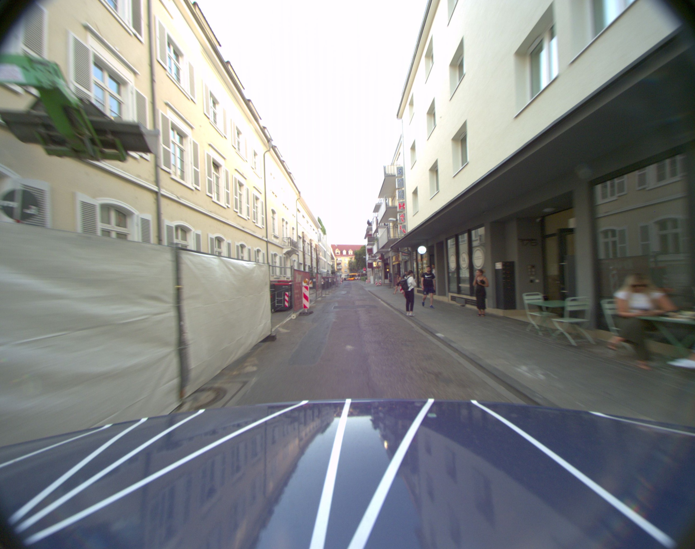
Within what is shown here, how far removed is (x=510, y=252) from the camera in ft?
26.2

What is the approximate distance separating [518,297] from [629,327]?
4.14 metres

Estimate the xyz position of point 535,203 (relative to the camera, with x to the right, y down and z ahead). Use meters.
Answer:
(4.66, -1.83, 6.08)

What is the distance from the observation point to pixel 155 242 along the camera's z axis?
28.5 feet

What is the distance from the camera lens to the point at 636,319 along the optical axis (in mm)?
3637

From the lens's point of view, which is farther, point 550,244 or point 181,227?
point 181,227

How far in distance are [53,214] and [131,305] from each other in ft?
20.7

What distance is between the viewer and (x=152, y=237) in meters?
8.57

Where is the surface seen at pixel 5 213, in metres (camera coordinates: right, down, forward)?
(-6.33, -1.18, 4.50)

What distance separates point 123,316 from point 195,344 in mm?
984

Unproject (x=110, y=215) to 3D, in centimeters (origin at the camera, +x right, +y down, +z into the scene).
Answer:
(-711, -184, 728)

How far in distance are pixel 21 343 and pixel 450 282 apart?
1256cm

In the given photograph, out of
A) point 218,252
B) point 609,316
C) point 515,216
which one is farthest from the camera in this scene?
point 218,252

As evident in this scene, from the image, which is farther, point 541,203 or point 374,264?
point 374,264

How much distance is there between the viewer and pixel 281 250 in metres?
24.3

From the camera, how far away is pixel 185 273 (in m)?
3.00

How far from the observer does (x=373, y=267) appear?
159 ft

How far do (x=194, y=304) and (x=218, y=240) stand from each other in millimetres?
11510

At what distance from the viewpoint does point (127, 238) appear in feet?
25.4

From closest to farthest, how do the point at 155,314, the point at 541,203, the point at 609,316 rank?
the point at 155,314
the point at 609,316
the point at 541,203

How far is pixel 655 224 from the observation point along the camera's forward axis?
15.6ft

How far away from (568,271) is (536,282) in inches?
91.9

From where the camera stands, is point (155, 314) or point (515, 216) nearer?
point (155, 314)
